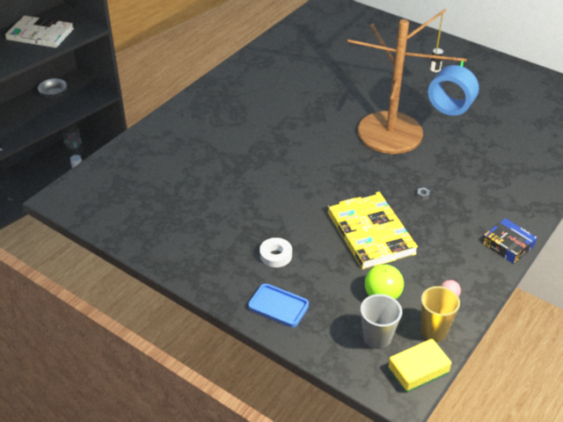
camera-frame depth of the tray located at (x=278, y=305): 1.6 m
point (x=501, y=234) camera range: 1.7 m
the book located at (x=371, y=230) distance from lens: 1.7 m
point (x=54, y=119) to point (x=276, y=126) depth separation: 0.9 m
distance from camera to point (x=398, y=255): 1.7 m
